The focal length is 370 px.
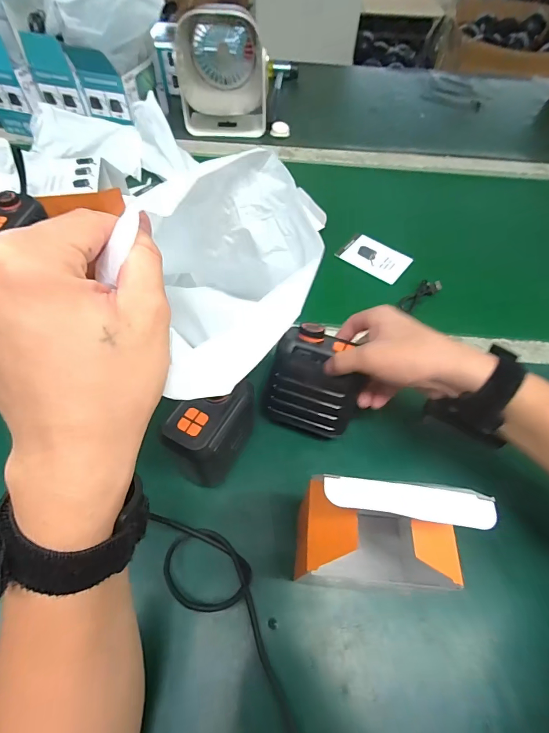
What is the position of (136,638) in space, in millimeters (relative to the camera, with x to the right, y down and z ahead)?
(-82, 161, 220)

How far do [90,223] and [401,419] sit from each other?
0.34 metres

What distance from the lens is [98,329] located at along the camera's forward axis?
0.433ft

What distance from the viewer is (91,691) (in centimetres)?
18.6

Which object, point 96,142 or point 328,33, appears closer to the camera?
point 96,142

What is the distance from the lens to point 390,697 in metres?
0.29

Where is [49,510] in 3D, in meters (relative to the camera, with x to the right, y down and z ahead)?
(-0.090, 0.057, 0.148)

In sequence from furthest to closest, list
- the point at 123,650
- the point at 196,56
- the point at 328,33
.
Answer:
the point at 328,33
the point at 196,56
the point at 123,650

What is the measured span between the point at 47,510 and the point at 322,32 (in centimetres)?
264.9

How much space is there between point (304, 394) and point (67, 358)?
0.26m

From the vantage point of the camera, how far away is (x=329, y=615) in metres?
0.32

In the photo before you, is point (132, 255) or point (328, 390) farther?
point (328, 390)

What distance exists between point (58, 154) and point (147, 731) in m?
0.73

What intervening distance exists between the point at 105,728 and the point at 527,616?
335 mm

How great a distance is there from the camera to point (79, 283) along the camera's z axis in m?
0.13

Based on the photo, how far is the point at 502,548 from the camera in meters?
0.35

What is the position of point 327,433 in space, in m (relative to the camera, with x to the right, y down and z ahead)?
(0.053, 0.067, 0.375)

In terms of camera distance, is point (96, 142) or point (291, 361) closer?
point (291, 361)

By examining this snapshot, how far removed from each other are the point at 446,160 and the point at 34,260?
844 millimetres

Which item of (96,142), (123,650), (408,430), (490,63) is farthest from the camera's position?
(490,63)

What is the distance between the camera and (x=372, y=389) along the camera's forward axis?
36.3 cm

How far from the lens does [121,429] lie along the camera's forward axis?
146 millimetres

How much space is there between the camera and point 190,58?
2.258 ft
